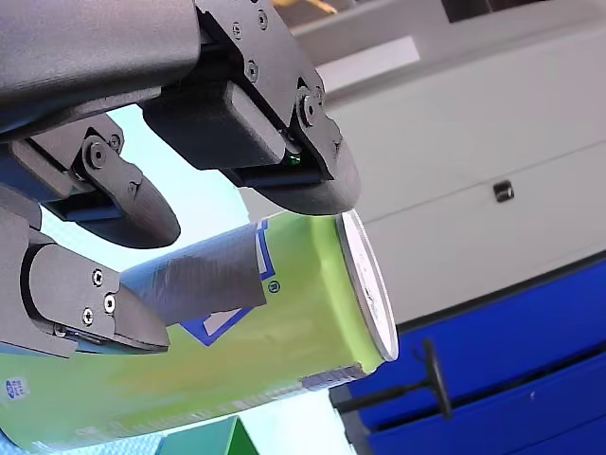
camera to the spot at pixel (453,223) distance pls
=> 8 ft
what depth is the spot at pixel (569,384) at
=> 8 ft
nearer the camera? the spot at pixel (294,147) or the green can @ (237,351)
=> The spot at pixel (294,147)
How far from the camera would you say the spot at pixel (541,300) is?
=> 8 ft
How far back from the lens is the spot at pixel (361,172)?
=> 8 ft
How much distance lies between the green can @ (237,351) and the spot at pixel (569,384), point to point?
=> 9 ft
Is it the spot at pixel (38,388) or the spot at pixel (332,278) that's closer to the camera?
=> The spot at pixel (332,278)
